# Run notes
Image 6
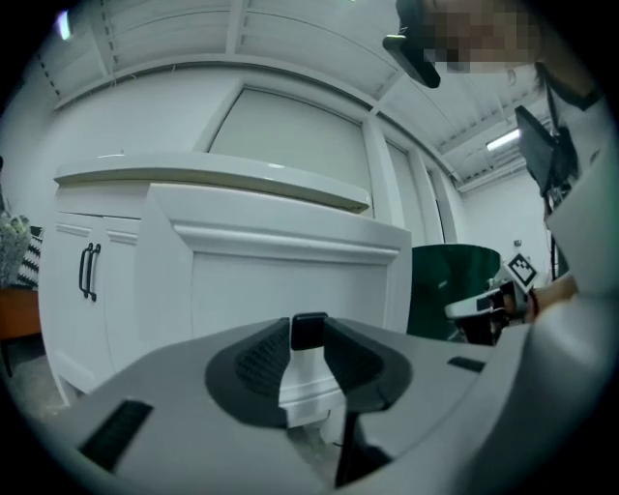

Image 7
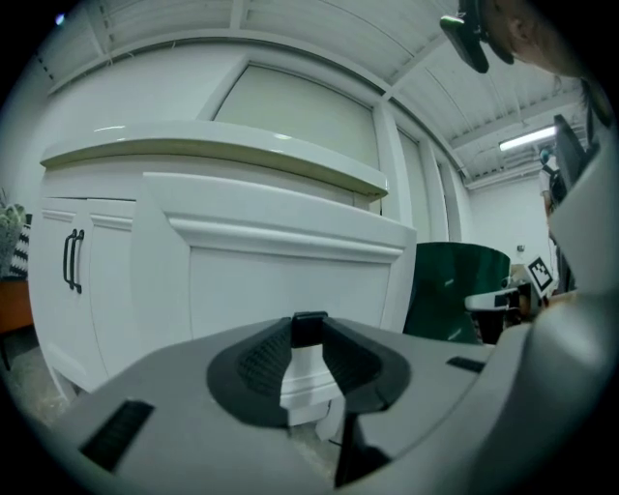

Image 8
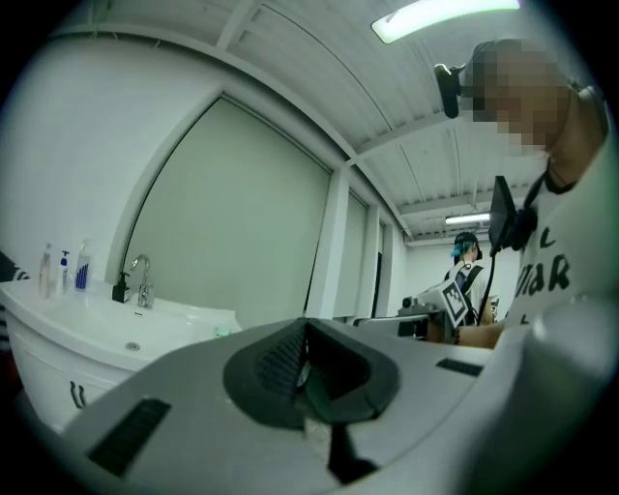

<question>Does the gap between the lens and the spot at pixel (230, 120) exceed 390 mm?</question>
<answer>Yes.</answer>
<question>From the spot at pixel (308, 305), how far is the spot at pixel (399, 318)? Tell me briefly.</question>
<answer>1359 mm</answer>
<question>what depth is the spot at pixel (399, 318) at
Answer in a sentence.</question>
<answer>Its depth is about 164 mm.</answer>
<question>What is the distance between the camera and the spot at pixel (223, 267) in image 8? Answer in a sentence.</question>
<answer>The spot at pixel (223, 267) in image 8 sits about 947 mm away.</answer>
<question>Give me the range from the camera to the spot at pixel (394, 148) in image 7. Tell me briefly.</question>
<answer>About 1171 mm from the camera.</answer>
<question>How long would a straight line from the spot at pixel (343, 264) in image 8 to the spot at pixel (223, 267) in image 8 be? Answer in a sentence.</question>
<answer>I'd say 1338 mm.</answer>
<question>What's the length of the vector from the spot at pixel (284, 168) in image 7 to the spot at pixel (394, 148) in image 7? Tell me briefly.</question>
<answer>Just about 1548 mm.</answer>
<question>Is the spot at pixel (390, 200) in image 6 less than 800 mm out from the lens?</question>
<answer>No.</answer>
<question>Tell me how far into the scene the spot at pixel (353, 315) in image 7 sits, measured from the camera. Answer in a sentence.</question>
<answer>Its depth is about 145 mm.</answer>
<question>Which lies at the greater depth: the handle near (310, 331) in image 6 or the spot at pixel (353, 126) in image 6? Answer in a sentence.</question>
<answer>The more distant is the spot at pixel (353, 126) in image 6.</answer>
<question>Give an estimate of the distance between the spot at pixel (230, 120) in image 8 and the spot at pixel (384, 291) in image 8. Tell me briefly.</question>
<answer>Around 3201 mm, point to point.</answer>
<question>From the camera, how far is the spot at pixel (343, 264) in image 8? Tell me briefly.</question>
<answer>1789 mm or so.</answer>
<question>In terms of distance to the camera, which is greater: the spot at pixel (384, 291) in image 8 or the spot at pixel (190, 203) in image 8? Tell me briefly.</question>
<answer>Farther: the spot at pixel (384, 291) in image 8</answer>
